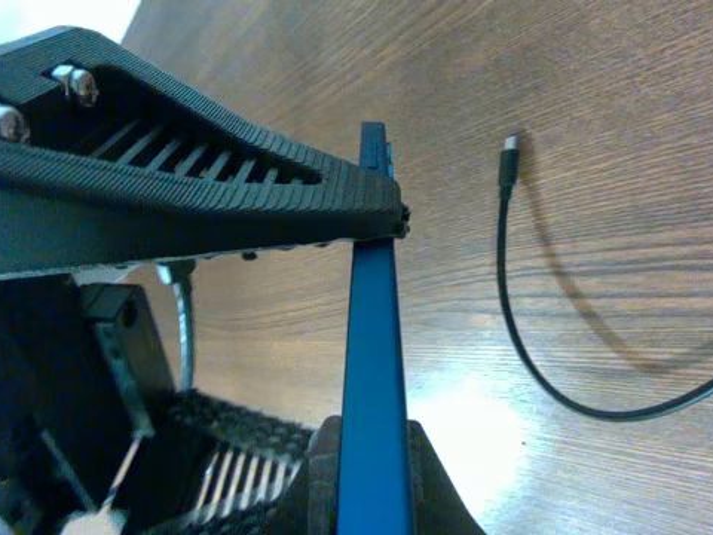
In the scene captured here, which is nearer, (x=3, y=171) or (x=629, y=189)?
(x=3, y=171)

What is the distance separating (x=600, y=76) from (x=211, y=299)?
496 millimetres

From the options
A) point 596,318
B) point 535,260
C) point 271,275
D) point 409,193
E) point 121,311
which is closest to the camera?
point 121,311

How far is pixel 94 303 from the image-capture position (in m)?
0.14

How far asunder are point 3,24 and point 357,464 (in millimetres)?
753

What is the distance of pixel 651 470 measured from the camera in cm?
21.9

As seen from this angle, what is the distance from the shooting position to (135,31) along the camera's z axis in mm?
634

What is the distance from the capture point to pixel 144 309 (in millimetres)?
151

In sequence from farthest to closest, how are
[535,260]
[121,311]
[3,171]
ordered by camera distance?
[535,260] → [121,311] → [3,171]

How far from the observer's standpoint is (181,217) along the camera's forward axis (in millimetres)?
74

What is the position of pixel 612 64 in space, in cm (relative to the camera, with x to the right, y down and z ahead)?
(11.1, -8.8, 20.1)

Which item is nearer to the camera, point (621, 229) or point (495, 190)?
point (621, 229)

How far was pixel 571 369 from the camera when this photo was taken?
24.2cm

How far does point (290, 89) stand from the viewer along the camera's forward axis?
1.284ft

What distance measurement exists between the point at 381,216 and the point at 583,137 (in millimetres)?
174

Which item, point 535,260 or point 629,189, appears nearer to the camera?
point 629,189

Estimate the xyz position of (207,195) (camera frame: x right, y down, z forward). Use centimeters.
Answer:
(-2.3, -1.1, 7.6)

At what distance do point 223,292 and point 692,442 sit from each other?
47.2cm

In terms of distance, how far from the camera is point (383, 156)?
0.13 metres

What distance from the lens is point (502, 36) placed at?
0.787ft

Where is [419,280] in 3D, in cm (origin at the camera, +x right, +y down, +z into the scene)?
(4.2, 0.8, 31.5)

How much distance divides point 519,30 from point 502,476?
0.25 meters

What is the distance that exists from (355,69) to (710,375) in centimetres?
27.0
